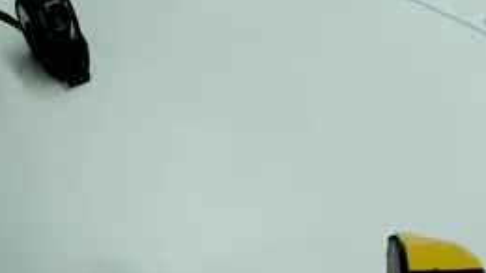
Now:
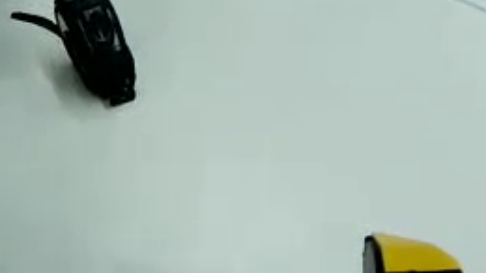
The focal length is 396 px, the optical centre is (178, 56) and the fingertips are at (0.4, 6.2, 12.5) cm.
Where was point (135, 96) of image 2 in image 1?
[91, 80]
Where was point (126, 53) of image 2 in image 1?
[81, 40]
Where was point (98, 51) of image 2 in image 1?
[56, 40]
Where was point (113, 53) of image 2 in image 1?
[69, 41]
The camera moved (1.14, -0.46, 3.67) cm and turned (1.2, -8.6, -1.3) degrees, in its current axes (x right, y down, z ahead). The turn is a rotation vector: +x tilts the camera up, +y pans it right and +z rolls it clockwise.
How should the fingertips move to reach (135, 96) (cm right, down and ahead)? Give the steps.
Match in image 1: (91, 80)
Lens distortion: small
Without the rotation = (91, 80) rotated by (-1.2, 8.6, 1.3) degrees = (151, 86)
Shift in x = 151 - 135 = 16 px
Pixels from centre = 151 - 178 = -27 px
Depth = (focal length × move right - pixels from centre × move ahead) / shift = (396 × 1.14 - (-27) × 3.67) / 16 = (451.44 - (-99.09)) / 16 = 550.53 / 16 = 34.4 cm
Right of the camera = (x - centre x) × depth / focal length = (135 - 178) × 34.4 / 396 = -3.7 cm
Down from the camera = (y - centre y) × depth / focal length = (96 - 56) × 34.4 / 396 = 3.5 cm
Offset = (right, down, depth) - fingertips = (-3.7, 3.5, 34.4) - (0.4, 6.2, 12.5) = (-4.1, -2.7, 21.9) cm
Would closing now pinch that exact spot? no
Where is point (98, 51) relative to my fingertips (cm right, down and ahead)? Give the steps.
Match in image 1: (56, 40)
Lens distortion: too large to triangulate
Depth by eye ≈ 31.6 cm
Right of the camera = (x - centre x) × depth / focal length = (98 - 178) × 31.6 / 396 = -6.4 cm
Down from the camera = (y - centre y) × depth / focal length = (51 - 56) × 31.6 / 396 = -0.4 cm
Offset = (right, down, depth) - fingertips = (-6.4, -0.4, 31.6) - (0.4, 6.2, 12.5) = (-6.8, -6.6, 19.1) cm
Would closing now pinch that exact spot? no
